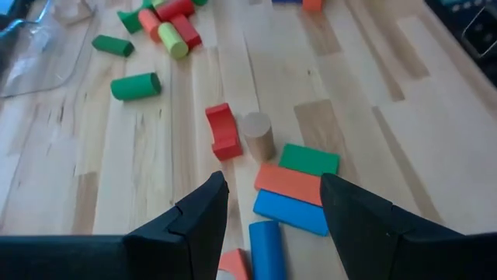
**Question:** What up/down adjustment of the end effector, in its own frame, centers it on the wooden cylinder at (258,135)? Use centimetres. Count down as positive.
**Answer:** 2.2

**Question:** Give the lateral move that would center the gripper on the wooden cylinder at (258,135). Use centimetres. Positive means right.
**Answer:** -0.4

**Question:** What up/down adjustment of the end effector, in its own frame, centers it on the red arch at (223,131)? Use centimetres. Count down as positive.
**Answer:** 3.8

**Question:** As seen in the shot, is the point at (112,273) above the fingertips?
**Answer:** no

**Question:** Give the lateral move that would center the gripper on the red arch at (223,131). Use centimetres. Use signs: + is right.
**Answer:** -4.5

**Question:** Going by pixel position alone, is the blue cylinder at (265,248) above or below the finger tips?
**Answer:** below

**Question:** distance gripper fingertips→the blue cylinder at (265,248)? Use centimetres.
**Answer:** 13.9

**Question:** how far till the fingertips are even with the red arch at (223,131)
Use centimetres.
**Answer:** 20.0

